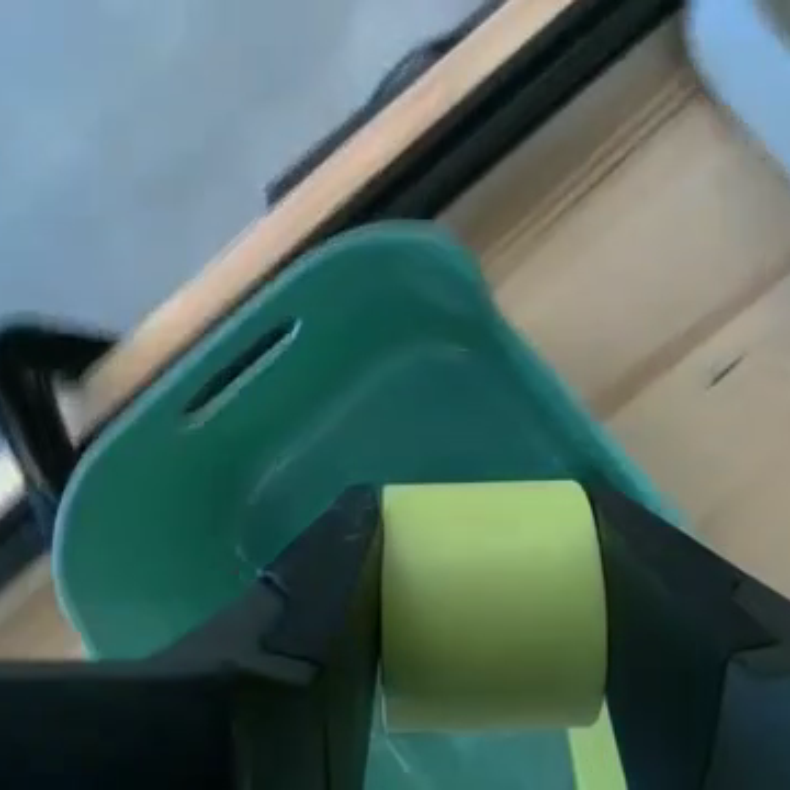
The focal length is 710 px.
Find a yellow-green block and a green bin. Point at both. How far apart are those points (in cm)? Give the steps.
Yellow-green block: pixel (488, 600), depth: about 8.1 cm
Green bin: pixel (196, 461), depth: about 22.9 cm
Gap across the image: about 8.0 cm
Depth gap = 22.9 - 8.1 = 14.8 cm
Straight-line distance = sqrt(gap across the image^2 + depth gap^2) = sqrt(8.0^2 + 14.8^2) = 16.8 cm
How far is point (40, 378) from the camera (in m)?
0.261
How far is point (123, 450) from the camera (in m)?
0.196
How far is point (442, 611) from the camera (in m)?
0.081
